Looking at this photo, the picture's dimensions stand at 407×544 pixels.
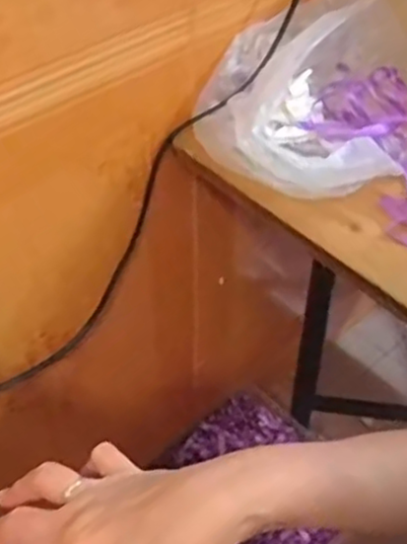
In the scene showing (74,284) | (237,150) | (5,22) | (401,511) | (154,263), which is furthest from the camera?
(154,263)

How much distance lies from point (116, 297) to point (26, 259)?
18.0cm

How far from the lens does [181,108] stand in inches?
29.58

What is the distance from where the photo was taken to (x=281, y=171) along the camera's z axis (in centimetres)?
65.6

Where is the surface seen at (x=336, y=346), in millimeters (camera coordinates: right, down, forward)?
(280, 155, 1490)

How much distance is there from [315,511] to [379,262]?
12.35 inches

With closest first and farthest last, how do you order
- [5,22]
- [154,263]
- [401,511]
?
[401,511] < [5,22] < [154,263]

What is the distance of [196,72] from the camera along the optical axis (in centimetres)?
74.2

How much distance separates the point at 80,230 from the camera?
0.76 meters

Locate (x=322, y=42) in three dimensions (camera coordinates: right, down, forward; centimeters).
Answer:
(11.9, -22.7, 71.1)

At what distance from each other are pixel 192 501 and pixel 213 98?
1.596 ft

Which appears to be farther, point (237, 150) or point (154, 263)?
point (154, 263)

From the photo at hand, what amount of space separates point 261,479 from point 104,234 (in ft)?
1.55

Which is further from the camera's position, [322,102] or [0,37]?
[322,102]

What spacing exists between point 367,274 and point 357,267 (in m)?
0.01

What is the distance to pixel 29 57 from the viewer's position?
593mm

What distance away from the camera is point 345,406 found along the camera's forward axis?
121.6 centimetres

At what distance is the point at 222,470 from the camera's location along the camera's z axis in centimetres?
36.2

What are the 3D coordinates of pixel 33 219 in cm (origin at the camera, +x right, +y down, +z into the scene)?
(-16.2, -5.0, 70.8)

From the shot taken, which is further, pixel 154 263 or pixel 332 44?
pixel 154 263

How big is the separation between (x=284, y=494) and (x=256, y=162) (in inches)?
15.22

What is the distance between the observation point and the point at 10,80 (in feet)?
1.95

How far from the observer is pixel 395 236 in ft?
2.15
